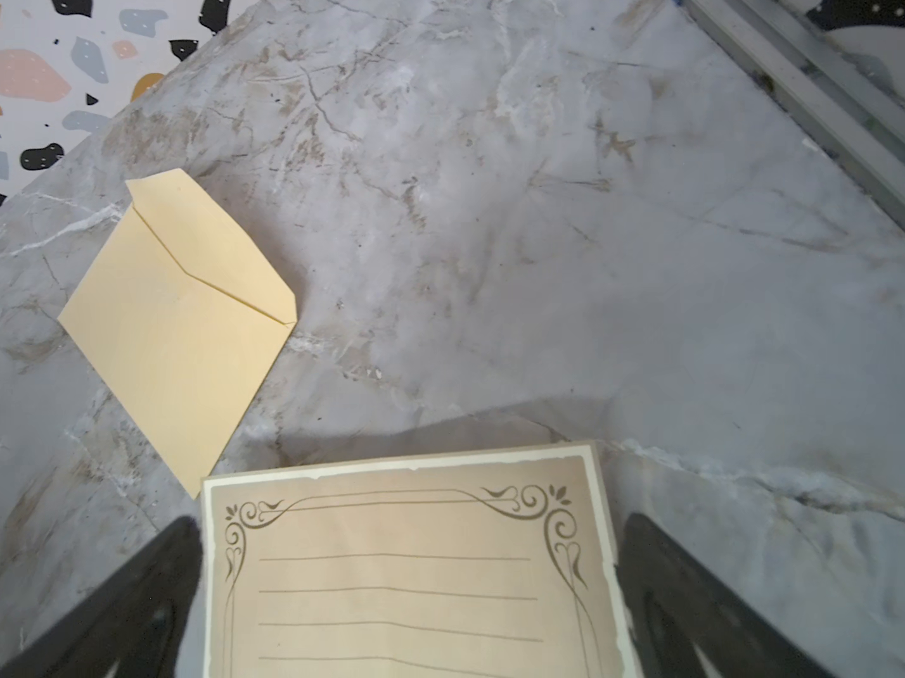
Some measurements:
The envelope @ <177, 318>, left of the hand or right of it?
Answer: left
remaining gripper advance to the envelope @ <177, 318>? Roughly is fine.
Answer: 0.19 m
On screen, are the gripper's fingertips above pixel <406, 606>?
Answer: yes
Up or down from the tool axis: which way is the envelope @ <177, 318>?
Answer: down
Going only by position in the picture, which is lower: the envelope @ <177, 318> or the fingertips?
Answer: the fingertips
